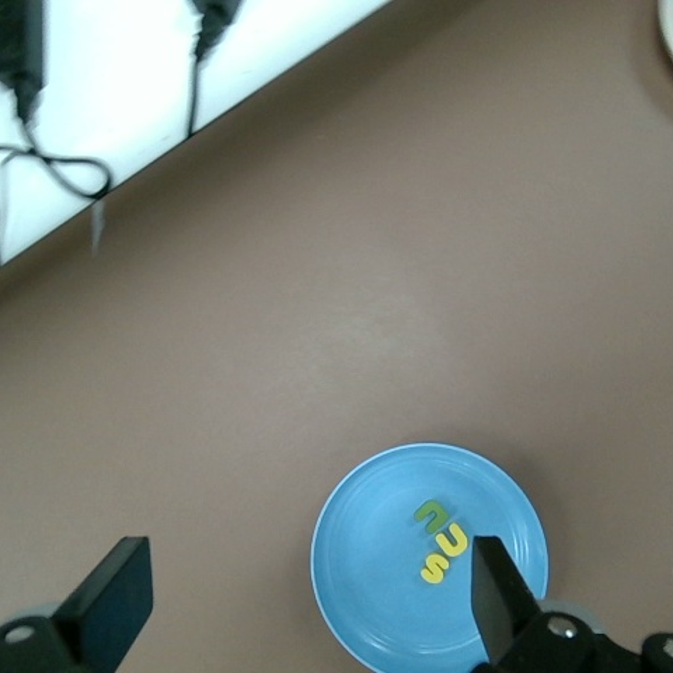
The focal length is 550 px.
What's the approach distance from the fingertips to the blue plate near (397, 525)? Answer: ~303 mm
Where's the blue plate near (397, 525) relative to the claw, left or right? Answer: right
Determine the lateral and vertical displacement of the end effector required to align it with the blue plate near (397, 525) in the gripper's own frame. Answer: 53 mm to the right, 126 mm down
